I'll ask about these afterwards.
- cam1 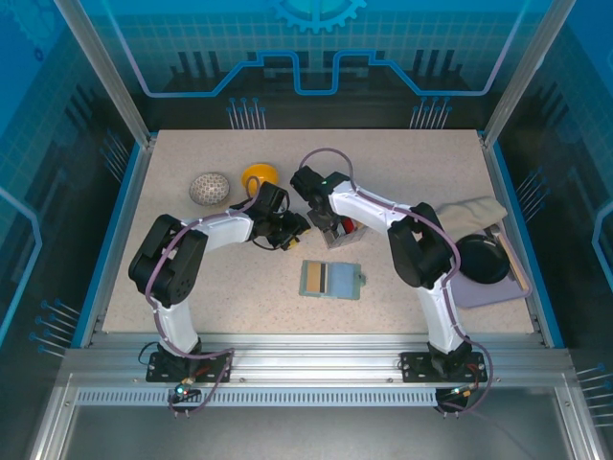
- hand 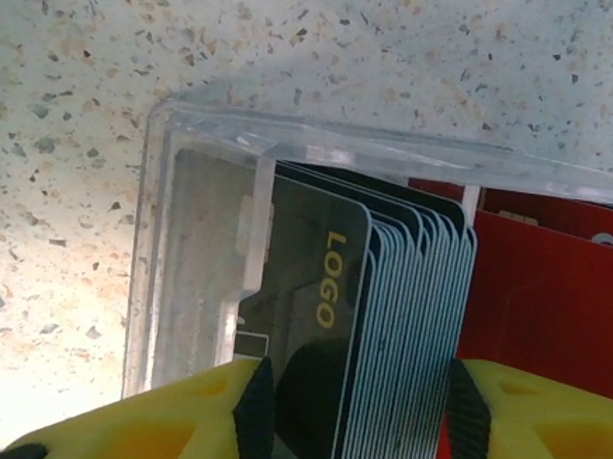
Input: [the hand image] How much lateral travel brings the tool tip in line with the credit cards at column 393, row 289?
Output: Compared with the fingertips, the credit cards at column 393, row 289 sits off to the side by 0.5 centimeters right.
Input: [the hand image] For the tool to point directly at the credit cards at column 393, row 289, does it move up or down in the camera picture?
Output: To point right at the credit cards at column 393, row 289, the image-frame shift for the gripper is up.
